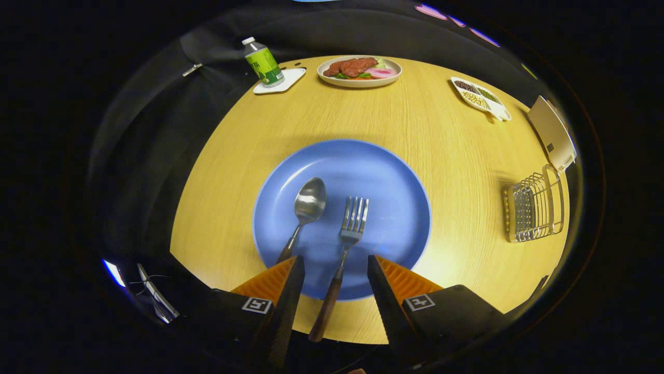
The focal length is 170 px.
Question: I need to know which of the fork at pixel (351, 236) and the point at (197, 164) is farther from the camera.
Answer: The point at (197, 164).

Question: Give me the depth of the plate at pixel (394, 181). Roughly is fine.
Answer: 20 cm.

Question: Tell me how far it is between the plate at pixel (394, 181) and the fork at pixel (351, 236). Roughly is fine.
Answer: 9 cm.

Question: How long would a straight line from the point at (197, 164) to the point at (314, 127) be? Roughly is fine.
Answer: 31 cm.

